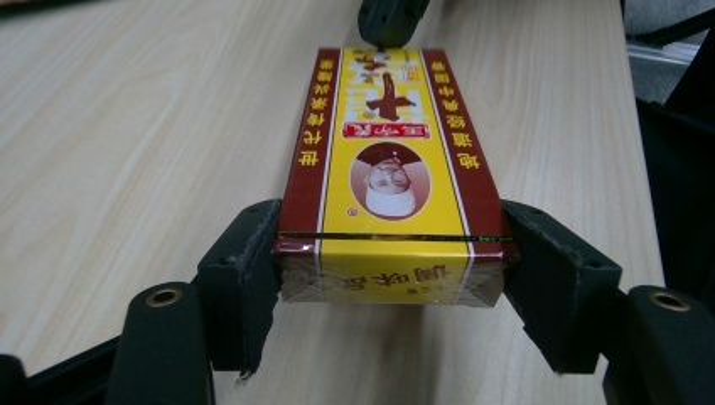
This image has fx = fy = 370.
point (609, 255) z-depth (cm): 14.6
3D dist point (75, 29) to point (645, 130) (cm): 38.0
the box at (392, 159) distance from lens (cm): 9.7
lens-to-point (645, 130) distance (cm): 26.4
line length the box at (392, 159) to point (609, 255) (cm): 10.9
